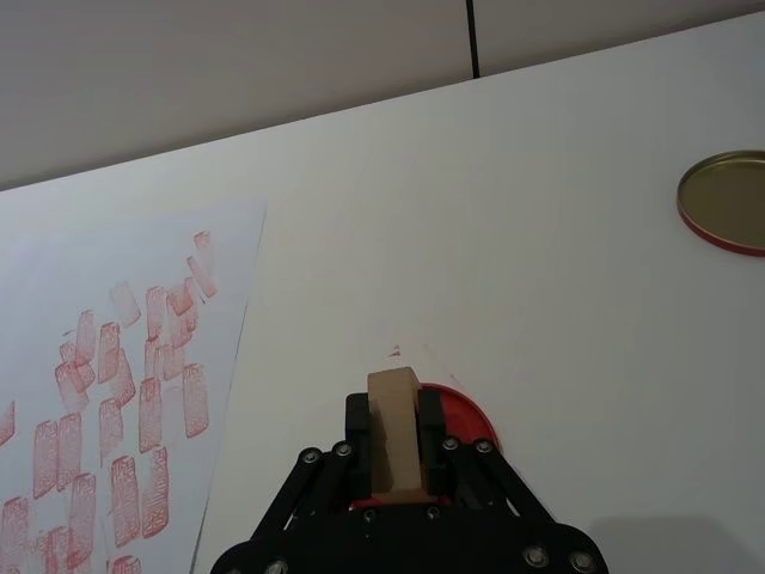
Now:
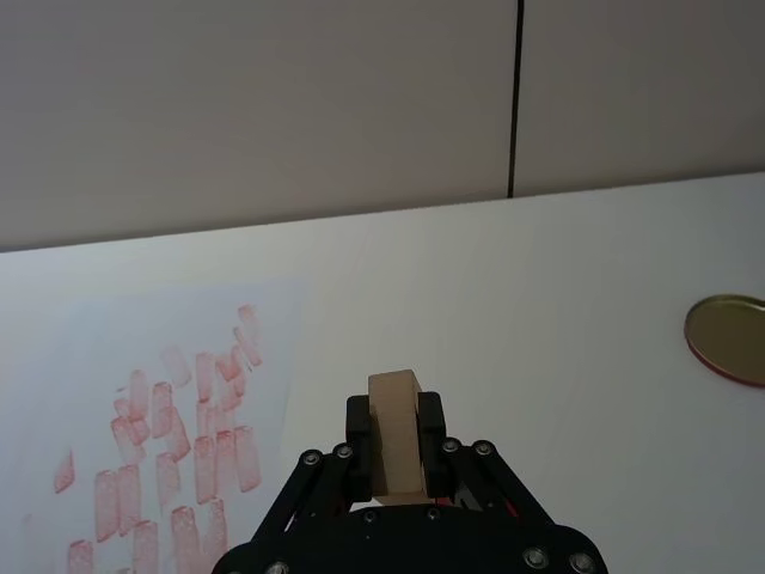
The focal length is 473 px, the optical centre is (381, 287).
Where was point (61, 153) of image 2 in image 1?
out of view
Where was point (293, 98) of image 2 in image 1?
out of view
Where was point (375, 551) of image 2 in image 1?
on the gripper
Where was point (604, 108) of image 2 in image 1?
out of view
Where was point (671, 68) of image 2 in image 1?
out of view
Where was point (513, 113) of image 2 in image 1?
out of view
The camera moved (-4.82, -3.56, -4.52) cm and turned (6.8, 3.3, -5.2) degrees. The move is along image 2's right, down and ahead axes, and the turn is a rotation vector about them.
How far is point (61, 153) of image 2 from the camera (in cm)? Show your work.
Match in image 1: out of view, so can't triangulate
Depth ~ 37.3 cm
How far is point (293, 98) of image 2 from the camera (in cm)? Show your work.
Match in image 1: out of view, so can't triangulate
Depth ~ 33.4 cm
